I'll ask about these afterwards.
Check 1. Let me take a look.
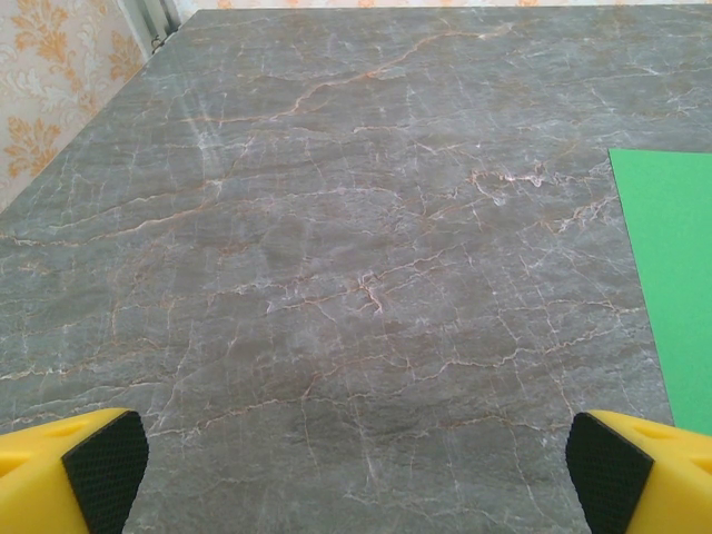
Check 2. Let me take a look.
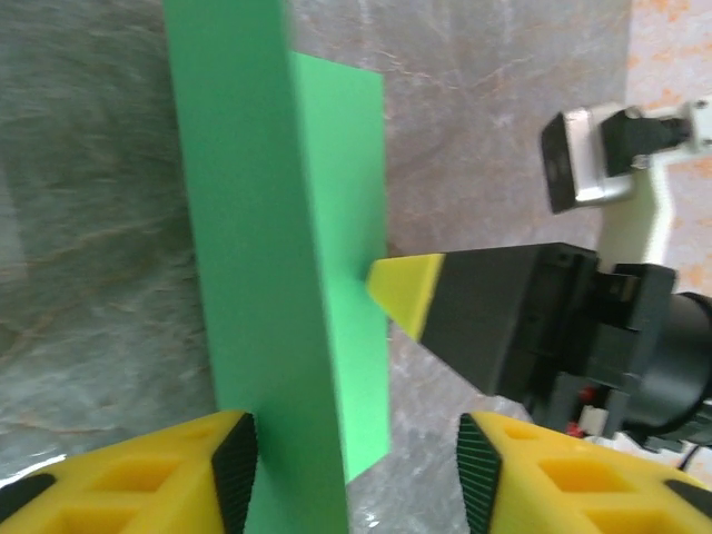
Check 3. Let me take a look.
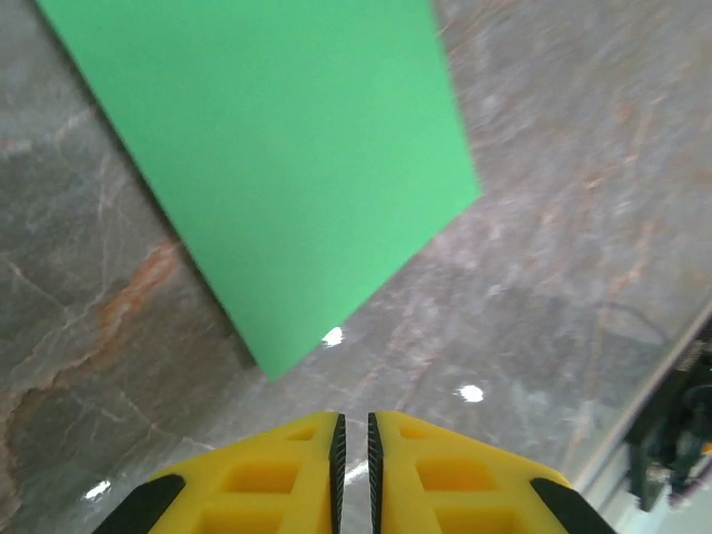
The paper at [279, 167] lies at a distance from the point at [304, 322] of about 4.0 cm.
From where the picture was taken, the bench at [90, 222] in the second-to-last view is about 11.8 cm away.
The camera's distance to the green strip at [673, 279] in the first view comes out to 18.4 cm.
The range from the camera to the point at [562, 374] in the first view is 16.3 cm.
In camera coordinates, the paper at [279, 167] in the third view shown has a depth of 10.4 cm.
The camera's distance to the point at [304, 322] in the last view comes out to 11.4 cm.
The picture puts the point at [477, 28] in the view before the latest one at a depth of 25.7 cm.
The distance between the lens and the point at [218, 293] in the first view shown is 20.3 cm.
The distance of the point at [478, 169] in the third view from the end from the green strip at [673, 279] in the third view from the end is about 10.5 cm.
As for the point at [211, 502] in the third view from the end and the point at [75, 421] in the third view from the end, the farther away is the point at [211, 502] in the third view from the end.
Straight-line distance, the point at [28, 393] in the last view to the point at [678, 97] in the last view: 32.8 cm.
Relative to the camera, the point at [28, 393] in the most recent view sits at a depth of 8.0 cm.
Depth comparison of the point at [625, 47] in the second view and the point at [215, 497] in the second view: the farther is the point at [625, 47] in the second view.
